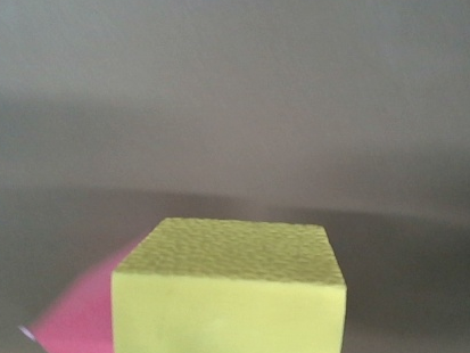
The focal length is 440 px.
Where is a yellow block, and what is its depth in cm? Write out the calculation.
Position in the image: (229, 308)
Edges: (115, 349), (339, 349)
Span in the image = 339 - 115 = 224 px
True span ~ 5.7 cm
Distance = focal length * true span / span in the image = 440 * 5.7 / 224 = 11.2 cm
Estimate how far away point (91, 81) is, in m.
0.236
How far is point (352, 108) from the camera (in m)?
0.238
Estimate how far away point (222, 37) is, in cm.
22.9
